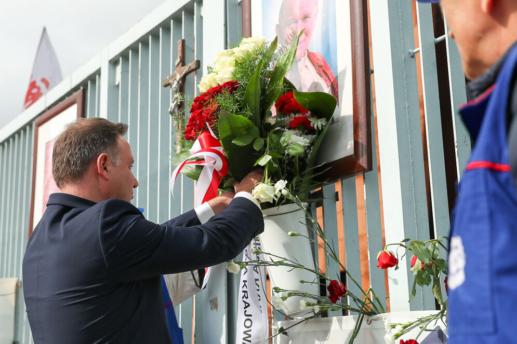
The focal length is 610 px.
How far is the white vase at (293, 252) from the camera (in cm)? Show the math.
Endpoints: (278, 206), (301, 316)
Actual size ≈ 36.2 cm
Size in pixels = √((301 - 278)² + (316 - 206)²) = 112 px
Depth = focal length × actual size / size in pixels = 610 × 36.2 / 112 = 197.2 cm
